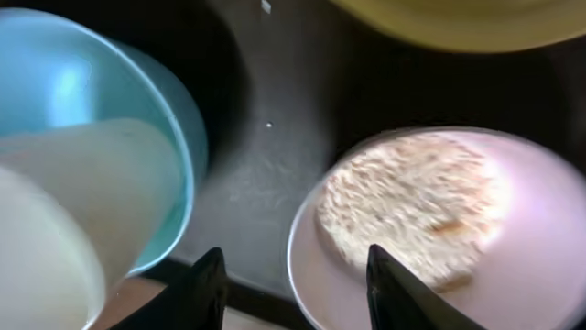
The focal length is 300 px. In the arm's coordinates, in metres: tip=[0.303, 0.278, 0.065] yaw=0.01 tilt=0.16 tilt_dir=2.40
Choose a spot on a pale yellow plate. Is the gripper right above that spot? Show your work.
Pale yellow plate: at (459, 26)
Spot straight below the gripper: (306, 184)
Offset right in the picture: about 0.064 m
Offset up in the picture: about 0.079 m
Picture right, in the arm's axes = (cos(yaw), sin(yaw)) = (cos(0.01), sin(0.01)) = (1.000, 0.010)
Picture up, in the arm's axes = (-sin(yaw), cos(yaw)) = (-0.010, 1.000)
Move = offset right * picture right + offset up * picture up = 0.064 * (1.000, 0.010) + 0.079 * (-0.010, 1.000) = (0.063, 0.080) m
New position = tip + move = (0.303, 0.278) + (0.063, 0.080) = (0.366, 0.358) m
Distance to move = sqrt(0.063^2 + 0.080^2) = 0.102 m
Lined up (within 0.02 m)? 0.102 >= 0.02, so no
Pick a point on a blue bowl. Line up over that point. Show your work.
Blue bowl: at (78, 79)
Spot straight below the gripper: (306, 184)
Offset right in the picture: about -0.116 m
Offset up in the picture: about 0.057 m
Picture right, in the arm's axes = (cos(yaw), sin(yaw)) = (cos(0.01), sin(0.01)) = (1.000, 0.010)
Picture up, in the arm's axes = (-sin(yaw), cos(yaw)) = (-0.010, 1.000)
Move = offset right * picture right + offset up * picture up = -0.116 * (1.000, 0.010) + 0.057 * (-0.010, 1.000) = (-0.117, 0.056) m
New position = tip + move = (0.303, 0.278) + (-0.117, 0.056) = (0.186, 0.334) m
Distance to move = sqrt((-0.117)^2 + 0.056^2) = 0.130 m
Lined up before moving (within 0.02 m)? 0.130 >= 0.02, so no
